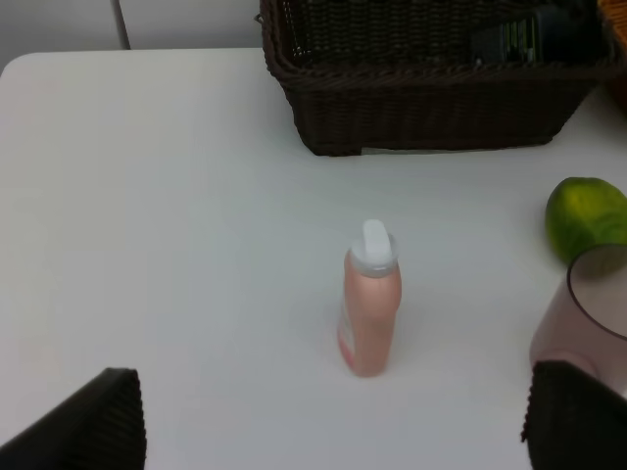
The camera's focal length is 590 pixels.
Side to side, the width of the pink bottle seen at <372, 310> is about 3 cm.
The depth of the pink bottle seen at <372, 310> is 34 cm.
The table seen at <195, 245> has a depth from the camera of 47 cm.
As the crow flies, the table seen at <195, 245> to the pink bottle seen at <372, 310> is 18 cm.
